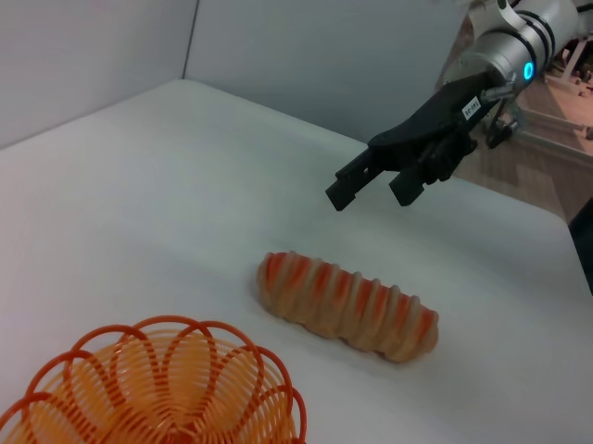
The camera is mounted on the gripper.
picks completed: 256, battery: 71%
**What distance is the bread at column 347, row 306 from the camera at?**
About 0.401 m

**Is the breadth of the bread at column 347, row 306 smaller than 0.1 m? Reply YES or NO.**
YES

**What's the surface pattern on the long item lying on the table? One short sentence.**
It has tan ridges with reddish-orange bands between them.

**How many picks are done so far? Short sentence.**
256 picks have been completed.

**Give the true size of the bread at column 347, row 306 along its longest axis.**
About 0.137 m

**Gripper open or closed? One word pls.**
Open

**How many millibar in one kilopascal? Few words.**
10 millibar

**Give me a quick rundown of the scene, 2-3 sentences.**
A robot arm with a black gripper reaches in from the upper right over a white table. A bread-like item lies on the table, and part of an orange woven basket shows at the lower left.

